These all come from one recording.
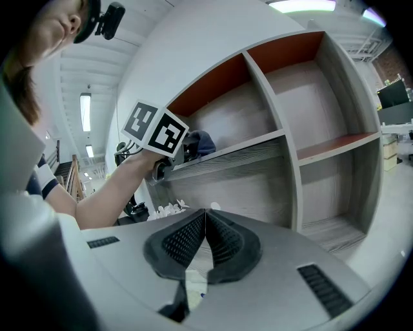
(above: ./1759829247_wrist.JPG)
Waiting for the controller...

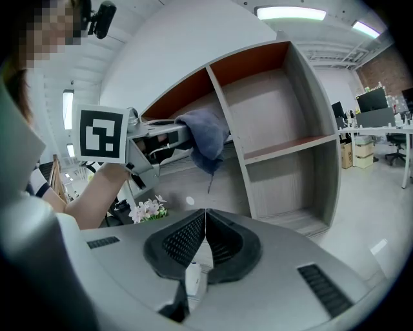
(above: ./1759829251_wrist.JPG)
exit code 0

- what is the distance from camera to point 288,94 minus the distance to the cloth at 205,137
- Roughly 7.4 centimetres.
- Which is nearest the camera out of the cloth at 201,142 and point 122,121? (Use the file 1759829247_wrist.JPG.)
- The cloth at 201,142.
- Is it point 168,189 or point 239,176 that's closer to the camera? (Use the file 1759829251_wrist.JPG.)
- Point 239,176.
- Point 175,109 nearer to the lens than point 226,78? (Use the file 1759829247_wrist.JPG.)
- Nope.
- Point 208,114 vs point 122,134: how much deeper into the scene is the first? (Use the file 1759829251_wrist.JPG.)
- Roughly 8.9 centimetres.
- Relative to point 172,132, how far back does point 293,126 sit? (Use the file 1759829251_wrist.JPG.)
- Roughly 11.0 centimetres.
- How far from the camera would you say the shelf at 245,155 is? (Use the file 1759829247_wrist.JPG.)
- Roughly 30.2 centimetres.
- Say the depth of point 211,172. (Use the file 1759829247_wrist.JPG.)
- Roughly 39.2 centimetres.
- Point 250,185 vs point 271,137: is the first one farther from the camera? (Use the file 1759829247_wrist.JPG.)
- Yep.
